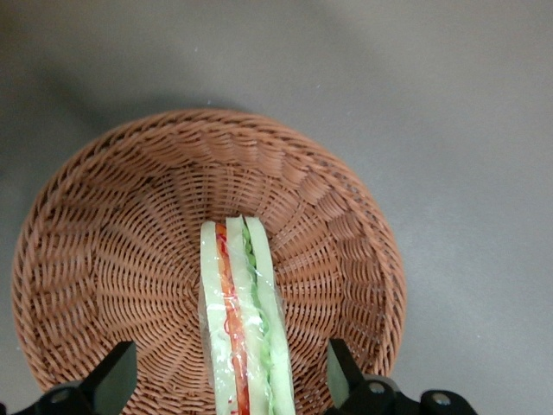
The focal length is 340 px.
Q1. What's the distance to the sandwich at column 243, row 320 from the camera position? (Unit: m) Reply in plain English.
A1. Somewhere near 0.212 meters.

Q2. Does the spot at column 416, row 352 or the spot at column 66, row 31 sit farther from the camera? Reply in plain English.
A2. The spot at column 416, row 352, by depth.

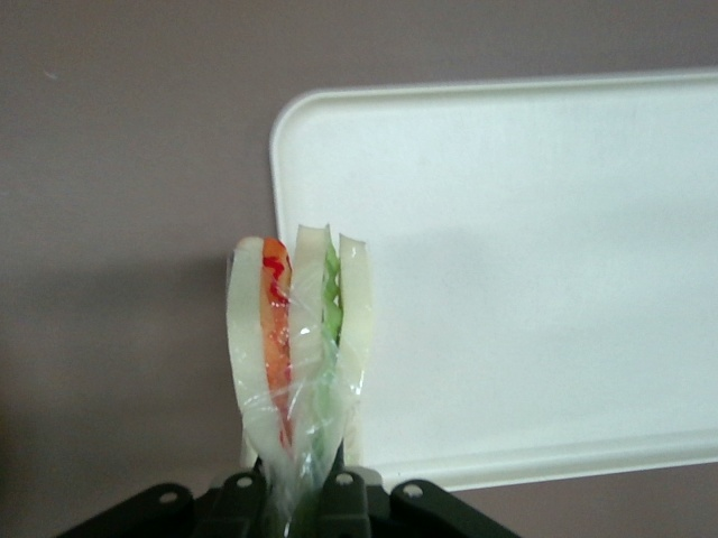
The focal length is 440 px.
Q3. What's the distance to the sandwich at column 296, row 336 from the camera position? (Unit: m) Reply in plain English.
A3. Somewhere near 0.146 meters.

Q4. Does the spot at column 247, row 501 or the spot at column 470, row 372 sit farther from the camera? Reply in plain English.
A4. The spot at column 470, row 372, by depth.

